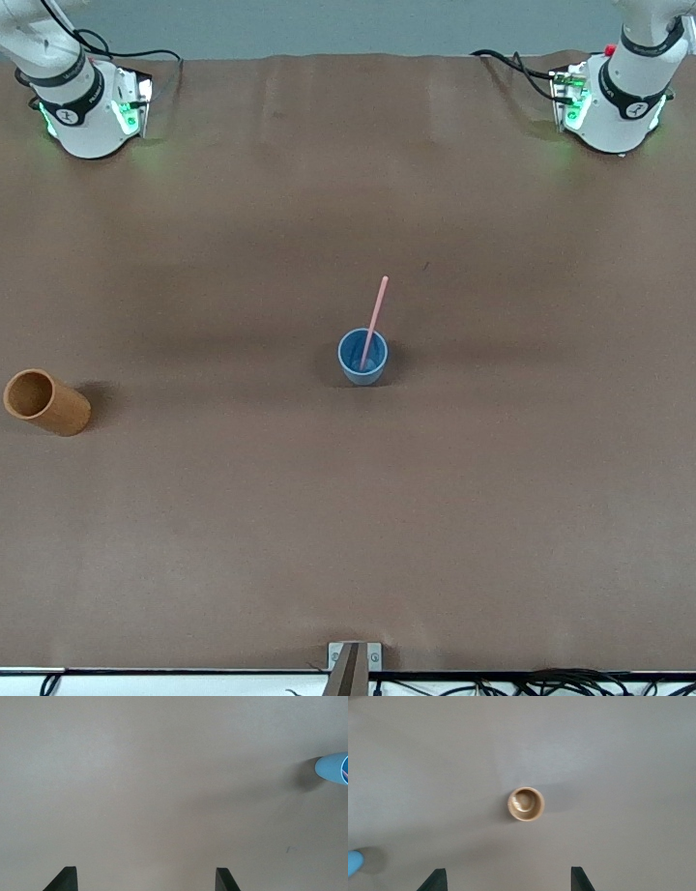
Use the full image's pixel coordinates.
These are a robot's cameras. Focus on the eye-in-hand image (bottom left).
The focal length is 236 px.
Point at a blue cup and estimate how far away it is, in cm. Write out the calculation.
Position in the image: (335, 768)
Edge pixels: (334, 754), (334, 782)
Apparent size = 782 − 754 = 28 px
Real size ≈ 6.6 cm
Distance from the camera = focal length × real size / apparent size = 236 × 6.6 / 28 = 55.6 cm
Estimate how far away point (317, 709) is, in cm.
57.6
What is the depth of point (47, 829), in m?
0.617
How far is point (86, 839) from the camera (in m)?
0.623
